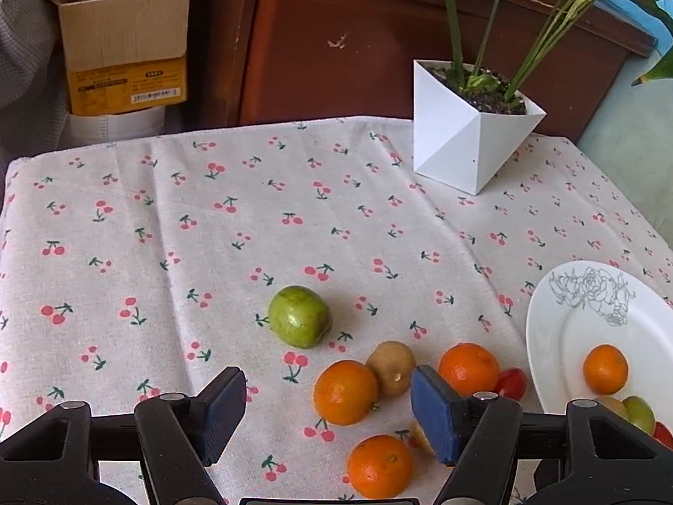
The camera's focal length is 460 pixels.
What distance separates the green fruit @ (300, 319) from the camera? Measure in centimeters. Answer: 21.8 cm.
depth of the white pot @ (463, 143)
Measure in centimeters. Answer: 32.4 cm.
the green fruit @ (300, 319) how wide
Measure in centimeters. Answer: 3.1 cm.
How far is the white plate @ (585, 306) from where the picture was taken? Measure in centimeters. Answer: 30.1 cm.
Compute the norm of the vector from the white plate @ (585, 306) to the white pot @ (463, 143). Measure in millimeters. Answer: 153 mm.
